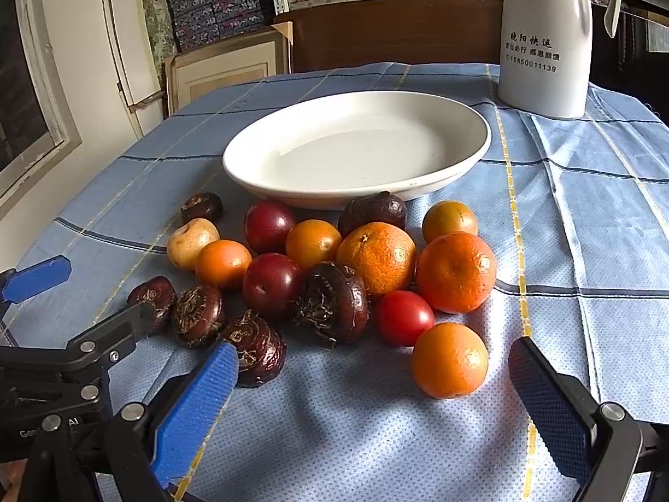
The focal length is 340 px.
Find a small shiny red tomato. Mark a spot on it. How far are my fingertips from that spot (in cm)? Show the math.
Where the fingertips would meet: pixel (376, 338), depth: about 12.9 cm
Small shiny red tomato: pixel (403, 314), depth: about 16.6 cm
Forward = object depth - fingertip depth = 16.6 - 12.9 = 3.7 cm
Right of the fingertips: about 1.4 cm
Down from the fingertips: about -0.2 cm
Total distance = sqrt(forward^2 + right^2 + down^2) = sqrt(3.7^2 + 1.4^2 + (-0.2)^2) = 4.0 cm
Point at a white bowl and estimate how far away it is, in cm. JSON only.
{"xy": [321, 153], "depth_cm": 34.2}
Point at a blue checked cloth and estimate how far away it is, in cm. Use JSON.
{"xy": [333, 474], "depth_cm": 12.5}
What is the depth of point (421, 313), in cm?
16.6
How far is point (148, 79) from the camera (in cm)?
115.0
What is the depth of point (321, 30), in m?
1.086
